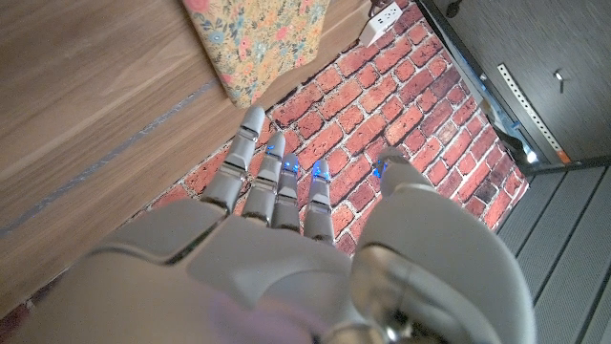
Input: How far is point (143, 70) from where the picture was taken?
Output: 24.6cm
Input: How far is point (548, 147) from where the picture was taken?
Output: 168.3cm
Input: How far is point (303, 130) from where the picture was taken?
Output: 67.0cm
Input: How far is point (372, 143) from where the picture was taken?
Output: 72.5cm
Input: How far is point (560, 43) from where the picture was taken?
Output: 130.5cm
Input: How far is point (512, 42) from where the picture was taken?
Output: 147.1cm
